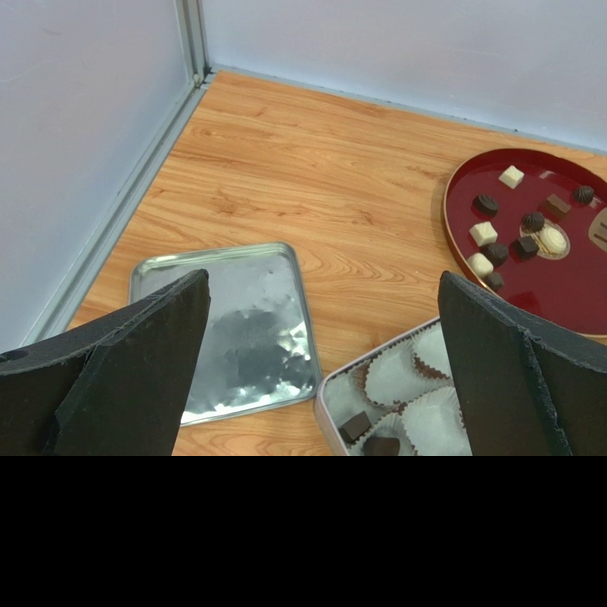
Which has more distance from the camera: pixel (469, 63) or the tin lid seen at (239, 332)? Pixel (469, 63)
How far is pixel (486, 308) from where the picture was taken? Approx. 10.3 cm
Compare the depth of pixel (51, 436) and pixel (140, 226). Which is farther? Pixel (140, 226)
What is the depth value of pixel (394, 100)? Approx. 70.1 cm
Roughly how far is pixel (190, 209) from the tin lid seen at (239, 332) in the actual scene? Approx. 18.1 cm
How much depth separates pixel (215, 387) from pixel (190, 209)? Approx. 12.6 cm
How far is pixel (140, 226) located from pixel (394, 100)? Approx. 45.6 cm
